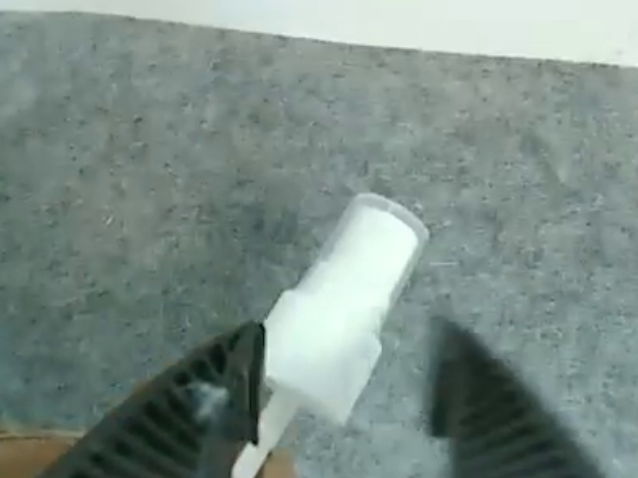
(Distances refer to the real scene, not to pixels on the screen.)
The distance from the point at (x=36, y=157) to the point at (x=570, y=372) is 6.3 inches.
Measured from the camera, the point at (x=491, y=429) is 4.0 inches away.
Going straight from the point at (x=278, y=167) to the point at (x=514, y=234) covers 2.8 inches.
